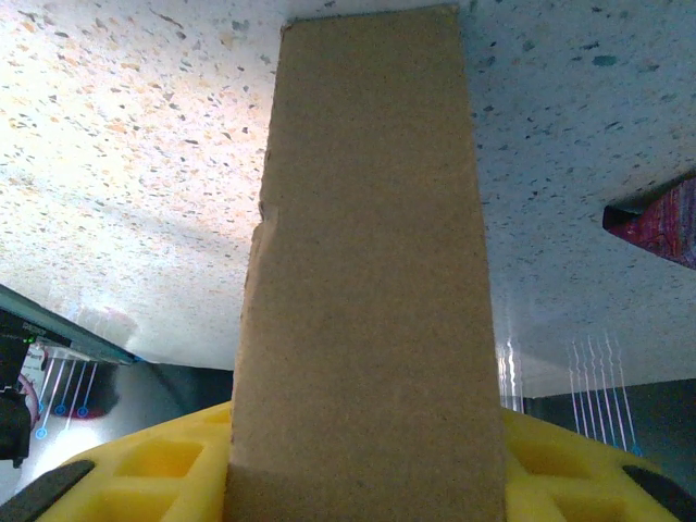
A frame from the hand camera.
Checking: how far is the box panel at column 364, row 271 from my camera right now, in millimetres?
Roughly 71 millimetres from the viewpoint.
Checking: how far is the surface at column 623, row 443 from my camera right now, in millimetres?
Roughly 579 millimetres from the viewpoint.
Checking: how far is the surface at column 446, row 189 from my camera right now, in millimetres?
Roughly 75 millimetres from the viewpoint.
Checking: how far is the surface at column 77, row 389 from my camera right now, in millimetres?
Roughly 736 millimetres from the viewpoint.
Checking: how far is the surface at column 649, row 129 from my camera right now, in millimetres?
Roughly 124 millimetres from the viewpoint.
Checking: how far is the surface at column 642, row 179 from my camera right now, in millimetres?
Roughly 147 millimetres from the viewpoint.
